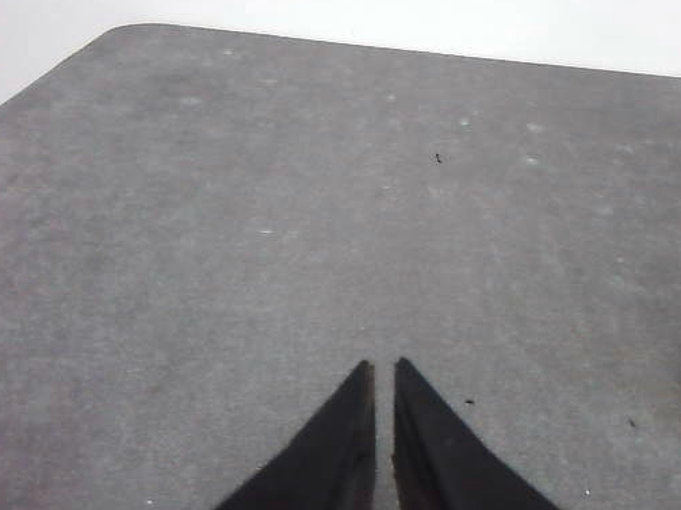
(1) Quick one: how much further out is the spot at (259, 91) than the bench @ (282, 202)?
Solution: Approximately 159 mm
(2) Quick one: how much further out is the spot at (301, 127) than the spot at (94, 509)?
Solution: Approximately 279 mm
(3) Quick one: how much further out is the spot at (34, 355) than the spot at (329, 503)?
Solution: Approximately 209 mm
(4) Quick one: how much further out is the spot at (471, 137) than the spot at (507, 219)?
Solution: Approximately 109 mm
(5) The spot at (471, 137) and the bench @ (282, 202): distance?
Solution: Approximately 196 mm
